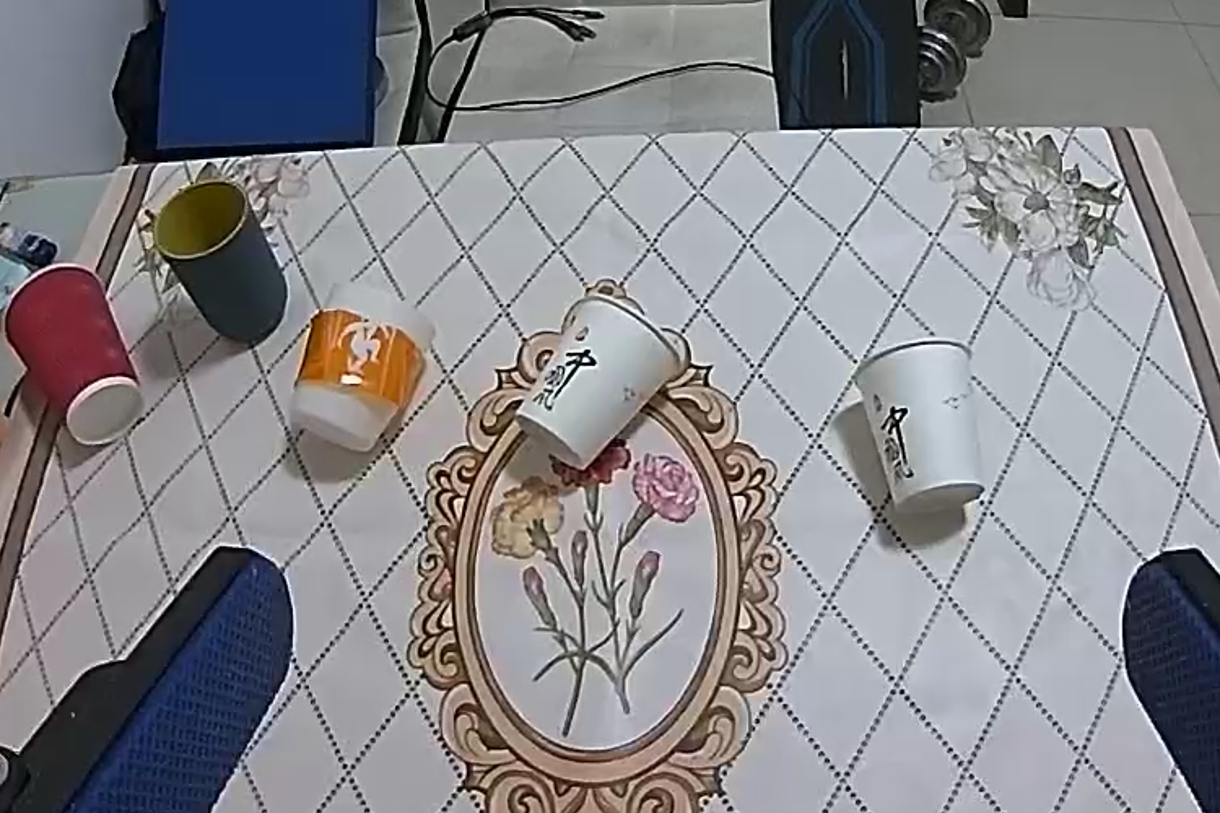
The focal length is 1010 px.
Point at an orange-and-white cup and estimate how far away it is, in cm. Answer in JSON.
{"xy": [357, 378], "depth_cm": 55.6}
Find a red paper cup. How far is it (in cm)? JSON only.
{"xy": [69, 352], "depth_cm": 56.0}
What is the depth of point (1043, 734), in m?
0.48
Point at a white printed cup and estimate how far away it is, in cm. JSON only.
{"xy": [597, 381], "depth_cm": 55.9}
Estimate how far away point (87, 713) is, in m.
0.07
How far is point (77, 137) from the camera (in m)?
1.08
